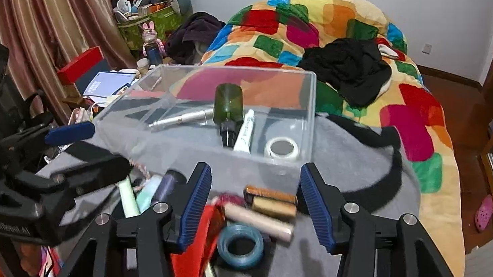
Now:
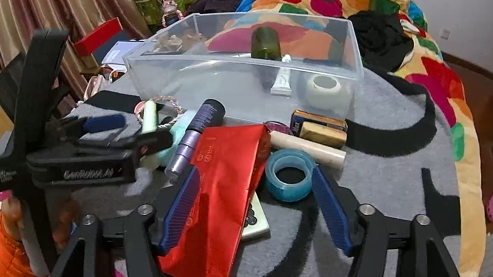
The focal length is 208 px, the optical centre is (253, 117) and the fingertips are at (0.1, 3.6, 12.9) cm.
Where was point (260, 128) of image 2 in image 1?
[211, 210]
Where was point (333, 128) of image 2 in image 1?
[282, 203]
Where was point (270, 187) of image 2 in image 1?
[222, 259]
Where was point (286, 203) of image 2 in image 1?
[237, 270]
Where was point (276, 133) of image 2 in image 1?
[230, 206]
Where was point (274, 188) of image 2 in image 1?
[225, 261]
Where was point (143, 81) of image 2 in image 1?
[113, 143]
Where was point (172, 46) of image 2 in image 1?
[142, 102]
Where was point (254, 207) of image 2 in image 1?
[207, 276]
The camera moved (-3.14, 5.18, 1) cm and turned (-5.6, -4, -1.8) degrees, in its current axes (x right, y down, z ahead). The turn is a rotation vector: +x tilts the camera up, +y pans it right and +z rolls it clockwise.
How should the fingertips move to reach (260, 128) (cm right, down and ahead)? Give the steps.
In image 1: (211, 210)
Lens distortion: too large to triangulate
Depth by eye ≈ 15.5 cm
Right of the camera = (x - centre x) · depth / focal length = (260 - 253) · 15.5 / 208 = 0.5 cm
Down from the camera = (y - centre y) · depth / focal length = (128 - 117) · 15.5 / 208 = 0.8 cm
From the fingertips = (right, down, depth) - fingertips = (0.5, 0.8, 15.5) - (0.1, 3.6, 12.9) = (0.4, -2.8, 2.6) cm
Is that point where the fingertips would close? no
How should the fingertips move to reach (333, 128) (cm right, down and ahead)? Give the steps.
In image 1: (282, 203)
Lens distortion: too large to triangulate
Depth by eye ≈ 16.8 cm
Right of the camera ≈ 6.8 cm
Down from the camera ≈ 1.0 cm
From the fingertips = (right, down, depth) - fingertips = (6.8, 1.0, 16.8) - (0.1, 3.6, 12.9) = (6.7, -2.6, 3.9) cm
Is that point where the fingertips would close? no
